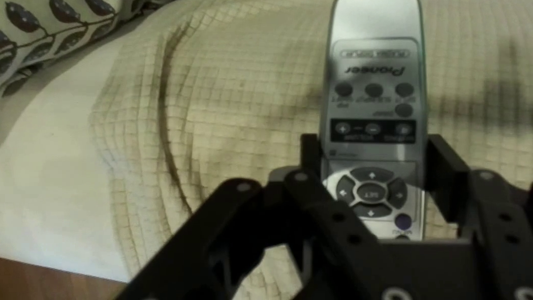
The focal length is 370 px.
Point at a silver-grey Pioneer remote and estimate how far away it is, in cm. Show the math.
Pixel: (373, 113)
Edge pixels: (322, 104), (427, 107)
Span in the image = √((427 − 322)² + (107 − 104)²) = 105 px
Actual span ≈ 4.2 cm
Distance = focal length × actual span ÷ span in the image = 370 × 4.2 ÷ 105 = 14.8 cm
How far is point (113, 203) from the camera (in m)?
0.213
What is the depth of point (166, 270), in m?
0.084
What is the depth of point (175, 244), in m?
0.093
